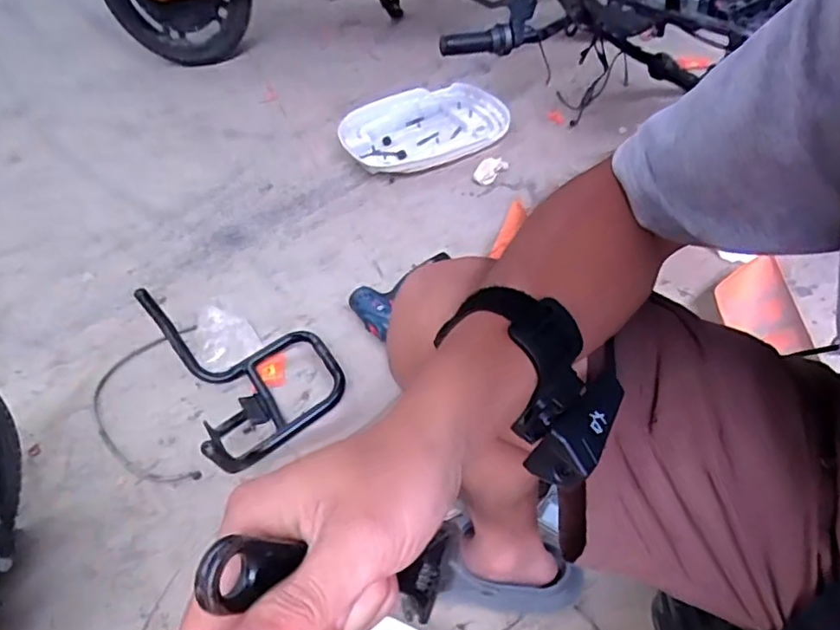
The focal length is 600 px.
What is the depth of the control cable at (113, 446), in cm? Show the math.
Edge pixels: (134, 349), (172, 484)
Actual size ≈ 21.6 cm
Size in pixels = √((172 - 134)² + (484 - 349)²) = 140 px
Distance = focal length × actual size / size in pixels = 600 × 21.6 / 140 = 92.6 cm
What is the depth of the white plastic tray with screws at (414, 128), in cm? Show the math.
Edge pixels: (347, 151), (503, 103)
Actual size ≈ 36.4 cm
Size in pixels = √((503 - 347)² + (151 - 103)²) = 163 px
Distance = focal length × actual size / size in pixels = 600 × 36.4 / 163 = 134.0 cm
